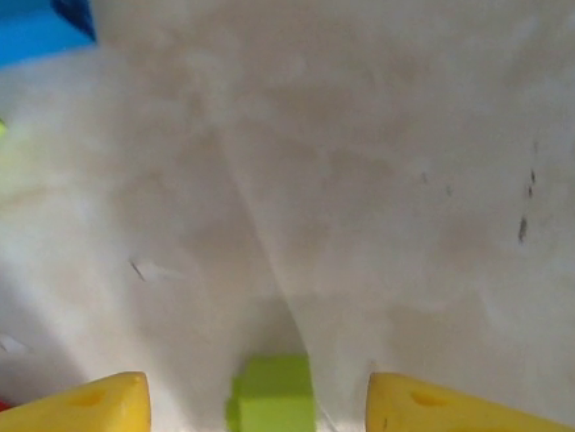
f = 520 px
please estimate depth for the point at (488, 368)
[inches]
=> 6.4 inches from the camera.
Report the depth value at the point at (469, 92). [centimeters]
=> 15.7 centimeters, roughly.
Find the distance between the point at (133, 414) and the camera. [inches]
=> That's 3.2 inches.
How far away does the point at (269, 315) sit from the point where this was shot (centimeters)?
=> 16.2 centimeters.
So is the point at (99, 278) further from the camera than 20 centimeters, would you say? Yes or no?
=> No
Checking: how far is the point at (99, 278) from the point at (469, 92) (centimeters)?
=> I get 12.7 centimeters.
